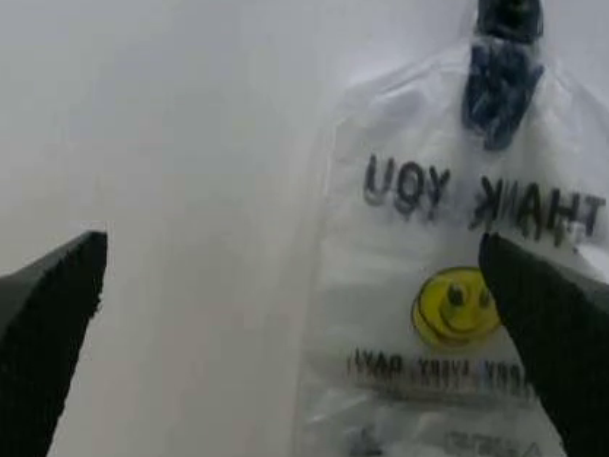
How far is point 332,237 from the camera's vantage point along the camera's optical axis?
1.569 ft

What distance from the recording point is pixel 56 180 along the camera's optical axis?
1.614 ft

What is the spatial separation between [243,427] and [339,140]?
10.96 inches

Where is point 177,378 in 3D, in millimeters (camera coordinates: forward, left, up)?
(541, 149, -133)

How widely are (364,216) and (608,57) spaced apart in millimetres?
280

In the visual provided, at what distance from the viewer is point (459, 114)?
0.479 m

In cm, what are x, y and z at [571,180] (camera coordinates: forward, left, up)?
(49.0, -25.8, 3.5)

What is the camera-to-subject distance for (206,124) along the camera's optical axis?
0.495 metres

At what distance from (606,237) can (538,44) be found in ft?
0.509

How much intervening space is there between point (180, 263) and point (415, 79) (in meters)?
0.284

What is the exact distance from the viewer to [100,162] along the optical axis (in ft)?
1.618

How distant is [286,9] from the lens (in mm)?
483

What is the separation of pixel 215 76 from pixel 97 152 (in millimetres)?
142

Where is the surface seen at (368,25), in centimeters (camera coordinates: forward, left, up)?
(49.3, -6.4, 15.4)

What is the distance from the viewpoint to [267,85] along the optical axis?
494 millimetres

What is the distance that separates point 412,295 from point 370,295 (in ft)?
0.141

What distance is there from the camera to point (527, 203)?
19.78 inches

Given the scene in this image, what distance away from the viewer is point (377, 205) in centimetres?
47.9
